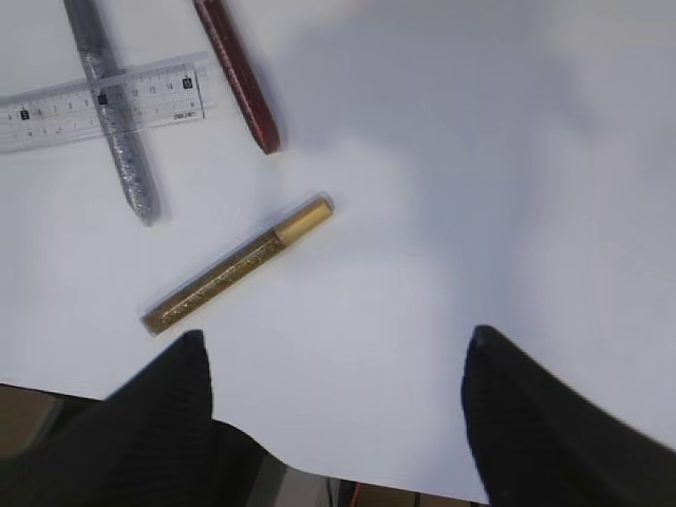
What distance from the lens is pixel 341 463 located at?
318 mm

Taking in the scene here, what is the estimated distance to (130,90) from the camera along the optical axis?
0.27m

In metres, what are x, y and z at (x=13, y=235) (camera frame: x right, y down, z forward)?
(-0.193, 0.001, 0.308)

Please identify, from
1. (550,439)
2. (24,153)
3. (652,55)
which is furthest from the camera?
(24,153)

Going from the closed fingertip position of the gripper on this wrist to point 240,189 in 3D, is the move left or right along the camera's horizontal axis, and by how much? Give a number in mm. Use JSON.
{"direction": "left", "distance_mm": 55}

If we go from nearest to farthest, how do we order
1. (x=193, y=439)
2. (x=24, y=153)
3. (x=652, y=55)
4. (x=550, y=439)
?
(x=550, y=439)
(x=193, y=439)
(x=652, y=55)
(x=24, y=153)

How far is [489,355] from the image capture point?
0.10m

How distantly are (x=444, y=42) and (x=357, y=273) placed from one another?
5.21 inches

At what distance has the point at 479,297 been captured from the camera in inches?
11.55

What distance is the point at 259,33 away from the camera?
278 mm

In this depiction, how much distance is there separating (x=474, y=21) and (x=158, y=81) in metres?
0.17

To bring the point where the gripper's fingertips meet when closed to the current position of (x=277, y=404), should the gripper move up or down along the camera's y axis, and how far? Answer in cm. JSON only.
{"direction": "down", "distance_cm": 7.8}

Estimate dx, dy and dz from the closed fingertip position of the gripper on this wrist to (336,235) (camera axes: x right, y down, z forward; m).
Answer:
(-0.001, -0.025, 0.172)

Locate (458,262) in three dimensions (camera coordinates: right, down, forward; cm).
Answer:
(6.6, 1.6, 29.1)

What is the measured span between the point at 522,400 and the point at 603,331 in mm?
235

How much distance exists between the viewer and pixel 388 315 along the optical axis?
299mm

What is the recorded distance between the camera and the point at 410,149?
28.2 centimetres

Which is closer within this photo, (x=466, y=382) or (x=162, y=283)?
(x=466, y=382)

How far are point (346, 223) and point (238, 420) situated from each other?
14.0cm

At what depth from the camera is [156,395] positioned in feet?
0.29

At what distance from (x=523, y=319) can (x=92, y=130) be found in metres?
0.26

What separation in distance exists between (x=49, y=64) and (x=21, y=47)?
18 millimetres

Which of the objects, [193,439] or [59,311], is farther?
[59,311]

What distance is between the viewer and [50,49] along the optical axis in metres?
0.29

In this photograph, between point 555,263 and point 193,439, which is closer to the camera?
point 193,439

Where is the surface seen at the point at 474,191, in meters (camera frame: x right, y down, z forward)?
(0.073, -0.023, 0.284)

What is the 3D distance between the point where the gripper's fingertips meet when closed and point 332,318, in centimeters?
18.3
